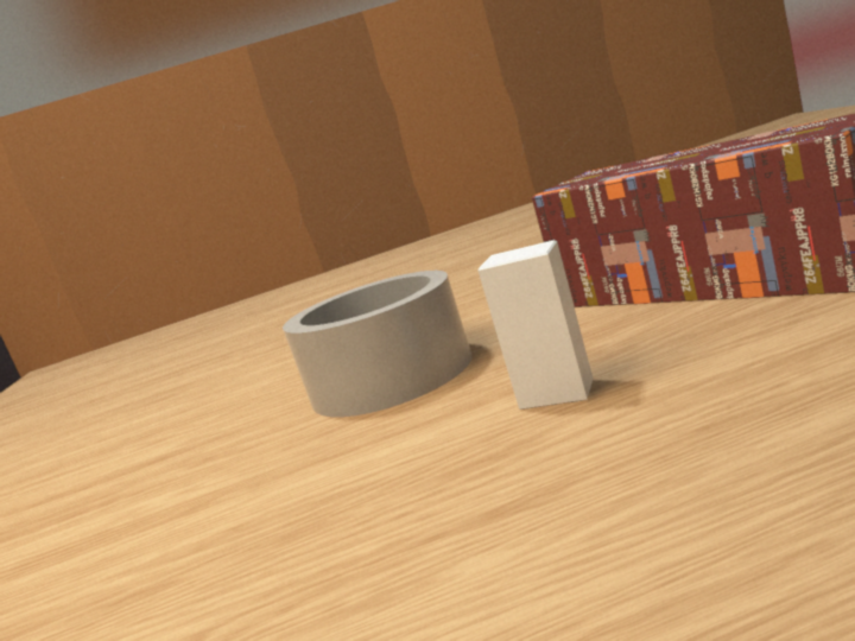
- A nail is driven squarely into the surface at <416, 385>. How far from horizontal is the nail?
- 0 deg
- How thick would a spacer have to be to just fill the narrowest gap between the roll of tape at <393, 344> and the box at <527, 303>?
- 2.2 in
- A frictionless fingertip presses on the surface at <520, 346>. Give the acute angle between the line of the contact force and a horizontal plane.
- 0 deg
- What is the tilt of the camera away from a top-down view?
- 76 deg
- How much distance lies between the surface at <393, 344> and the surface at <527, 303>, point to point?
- 3.5 in
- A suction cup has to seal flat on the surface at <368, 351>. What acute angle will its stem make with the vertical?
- 90 deg
